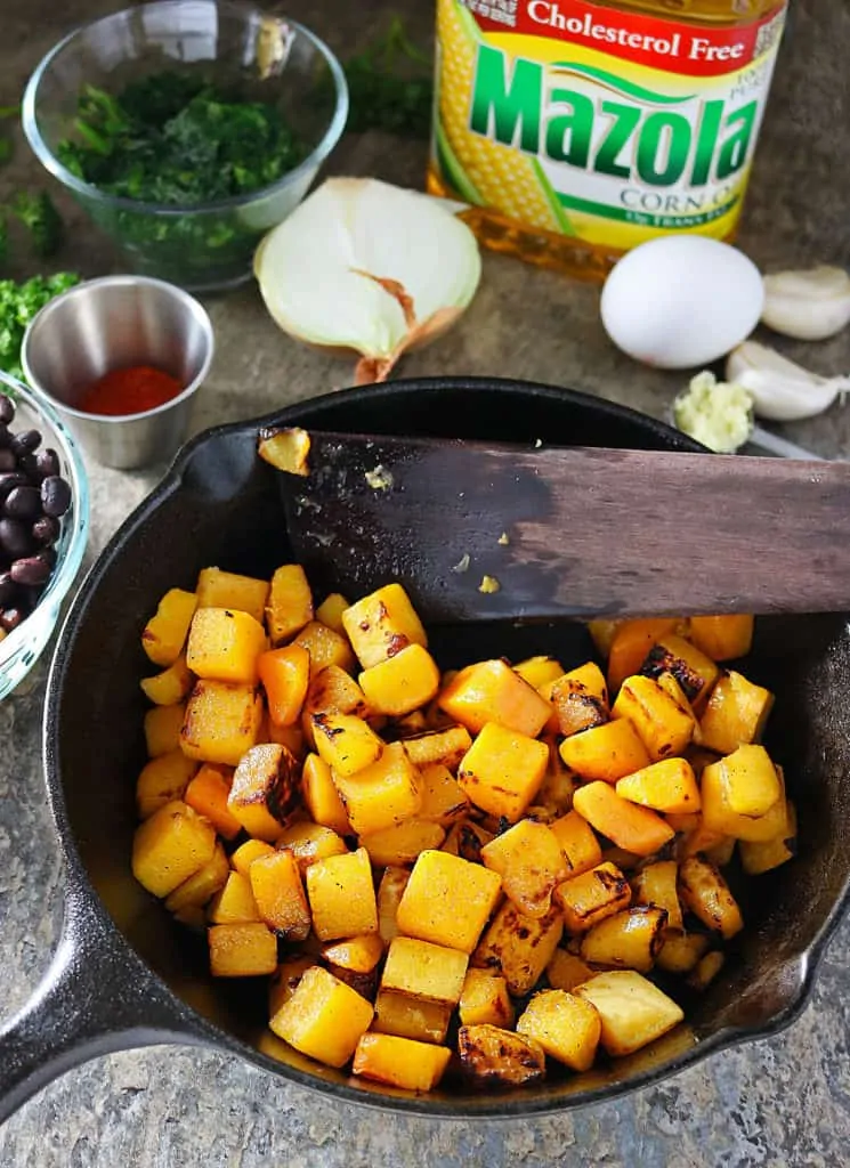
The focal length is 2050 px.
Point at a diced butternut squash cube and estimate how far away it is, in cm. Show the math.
Position in the image: (494, 699)
Endpoints: (445, 688), (550, 714)
Apparent size = sqrt((550 - 445)^2 + (714 - 688)^2) = 108 px
Physical size: about 3.0 cm
Distance = focal length * physical size / apparent size = 2050 * 3.0 / 108 = 56.9 cm
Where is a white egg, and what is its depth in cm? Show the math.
Position in the image: (682, 301)
Endpoints: (602, 314), (763, 288)
Apparent size = sqrt((763 - 602)^2 + (314 - 288)^2) = 163 px
Physical size: about 5.3 cm
Distance = focal length * physical size / apparent size = 2050 * 5.3 / 163 = 66.7 cm
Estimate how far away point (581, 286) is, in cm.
71.9
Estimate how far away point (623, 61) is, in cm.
65.0
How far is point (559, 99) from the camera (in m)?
0.668
